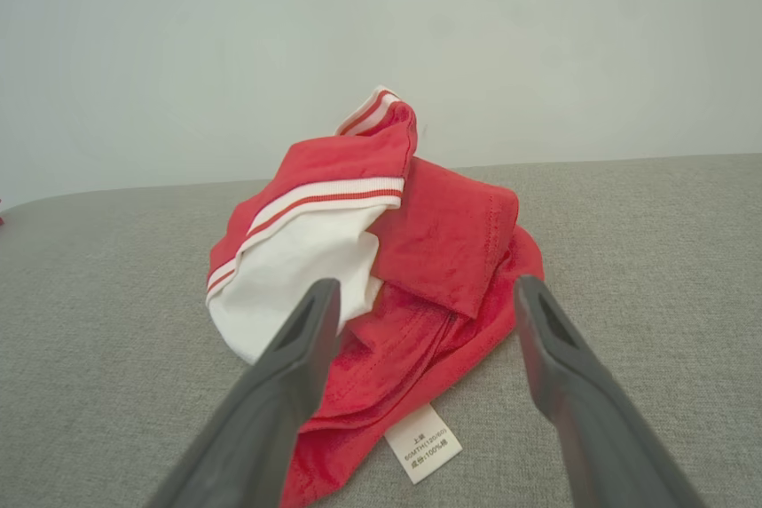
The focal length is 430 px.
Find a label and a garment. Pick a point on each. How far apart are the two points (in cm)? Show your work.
Label: pixel (425, 443), depth ≈ 19.3 cm
Garment: pixel (442, 236), depth ≈ 21.9 cm
Gap across the image ≈ 9.5 cm
Depth gap = 21.9 - 19.3 = 2.6 cm
Straight-line distance = √(gap across the image² + depth gap²) = √(9.5² + 2.6²) = 9.8 cm
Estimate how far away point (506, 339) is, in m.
0.233
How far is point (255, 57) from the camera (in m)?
0.599
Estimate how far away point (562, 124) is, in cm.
58.8
